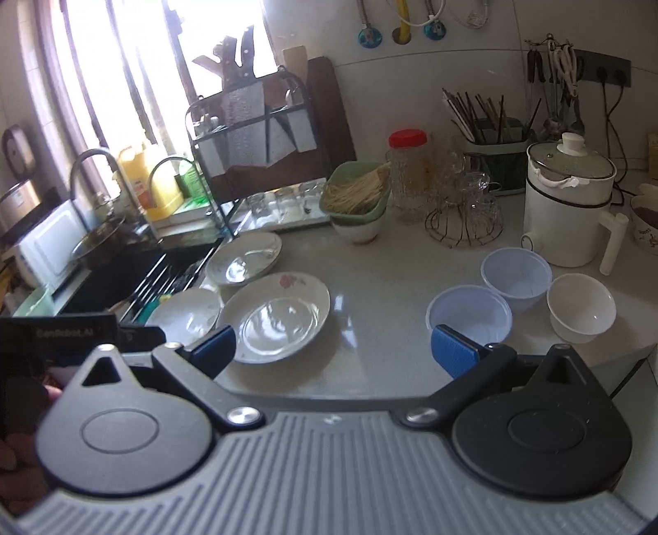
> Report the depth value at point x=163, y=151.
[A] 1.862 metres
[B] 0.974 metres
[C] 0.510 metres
[B] 0.974 metres
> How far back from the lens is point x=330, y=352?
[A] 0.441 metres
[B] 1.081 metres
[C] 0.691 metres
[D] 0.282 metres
[A] 0.441 metres
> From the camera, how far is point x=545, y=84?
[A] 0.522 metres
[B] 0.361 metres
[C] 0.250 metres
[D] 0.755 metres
[A] 0.522 metres
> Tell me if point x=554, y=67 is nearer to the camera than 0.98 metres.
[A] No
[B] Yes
[B] Yes
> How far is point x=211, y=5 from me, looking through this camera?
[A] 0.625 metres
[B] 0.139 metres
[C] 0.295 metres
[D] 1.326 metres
[A] 0.625 metres
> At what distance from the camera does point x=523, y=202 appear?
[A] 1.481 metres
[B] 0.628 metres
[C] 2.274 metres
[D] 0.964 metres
[B] 0.628 metres
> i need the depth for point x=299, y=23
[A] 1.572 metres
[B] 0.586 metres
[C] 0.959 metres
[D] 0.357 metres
[B] 0.586 metres
